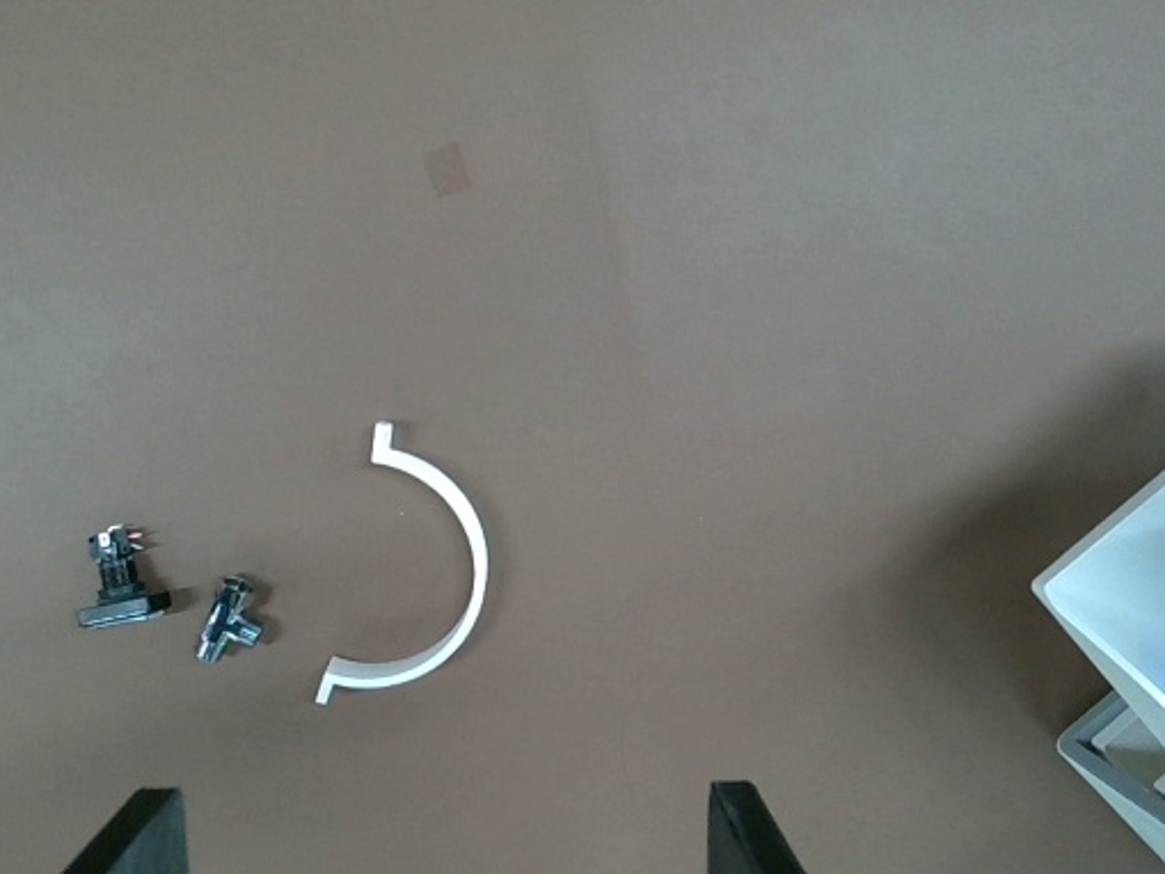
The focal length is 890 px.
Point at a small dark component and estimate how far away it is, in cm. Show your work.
Pixel: (127, 602)
Edge pixels: (110, 529), (126, 621)
Span in the image = √((126 − 110)² + (621 − 529)²) = 93 px
Real span ≈ 6.3 cm
Depth = focal length × real span / span in the image = 890 × 6.3 / 93 = 60.3 cm
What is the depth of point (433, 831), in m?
0.626
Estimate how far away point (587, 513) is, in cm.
59.1
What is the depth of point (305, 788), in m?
0.623
